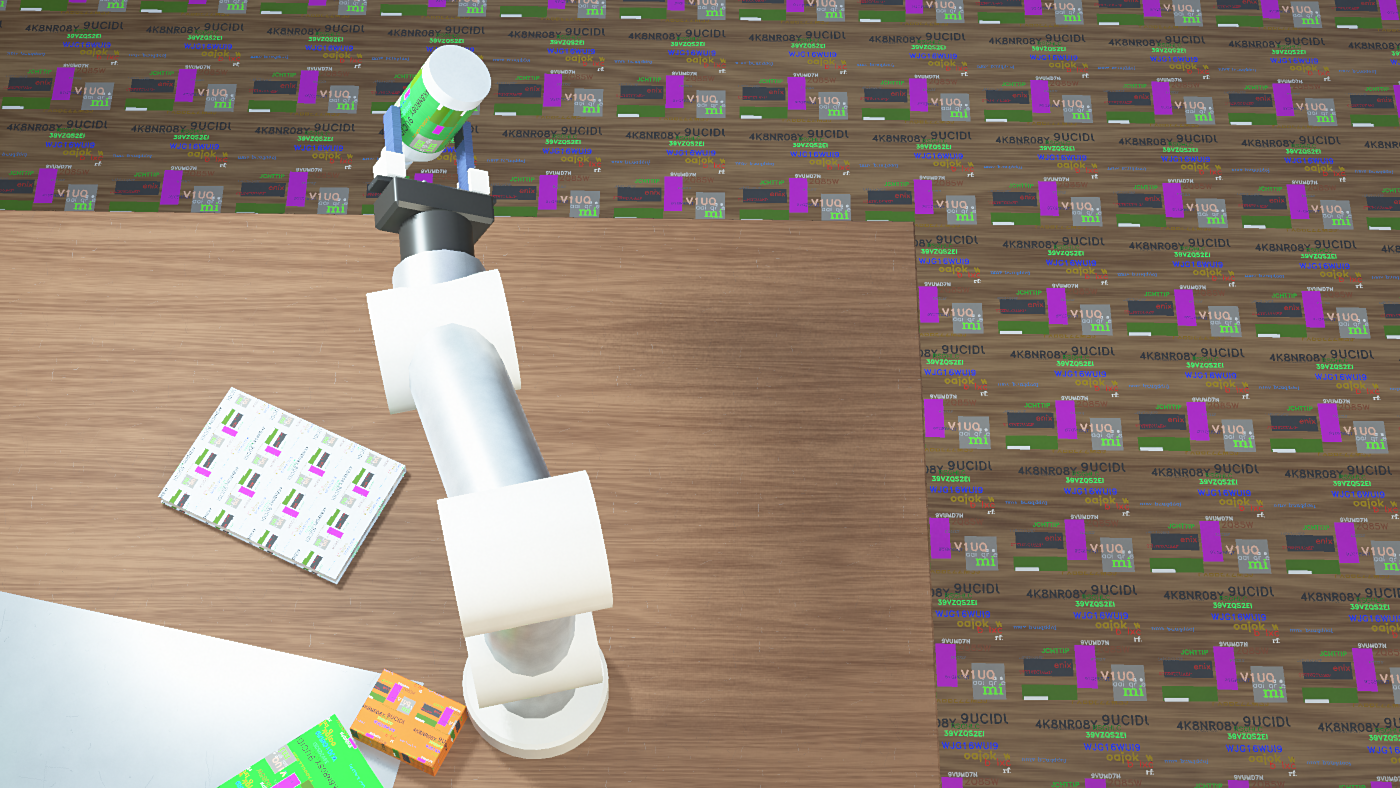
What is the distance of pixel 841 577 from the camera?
7.577ft

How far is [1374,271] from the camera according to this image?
3.597 meters

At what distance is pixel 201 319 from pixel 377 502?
1.001 feet

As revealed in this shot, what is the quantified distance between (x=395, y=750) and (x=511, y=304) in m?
0.526

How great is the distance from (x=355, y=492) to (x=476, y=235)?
0.379 meters

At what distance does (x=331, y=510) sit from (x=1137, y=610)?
143.4 cm

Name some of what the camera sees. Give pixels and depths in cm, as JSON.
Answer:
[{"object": "bottle", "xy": [440, 101], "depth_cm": 205.5}, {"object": "book", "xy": [283, 485], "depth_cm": 233.5}]

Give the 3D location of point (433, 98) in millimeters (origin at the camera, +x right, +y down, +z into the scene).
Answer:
(-242, -268, 2056)

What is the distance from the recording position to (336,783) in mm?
2187

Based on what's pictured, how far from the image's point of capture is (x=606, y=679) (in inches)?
87.34

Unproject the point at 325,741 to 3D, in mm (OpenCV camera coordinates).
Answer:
(-365, 339, 2207)

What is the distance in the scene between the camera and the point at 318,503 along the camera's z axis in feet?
7.631

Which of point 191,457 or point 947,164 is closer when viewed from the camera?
point 191,457

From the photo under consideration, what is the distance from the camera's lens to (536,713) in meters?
2.184

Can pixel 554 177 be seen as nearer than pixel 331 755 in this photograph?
No

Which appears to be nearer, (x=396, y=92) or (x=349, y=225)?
(x=349, y=225)

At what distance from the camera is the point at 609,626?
2.280m

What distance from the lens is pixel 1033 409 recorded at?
3.470 m
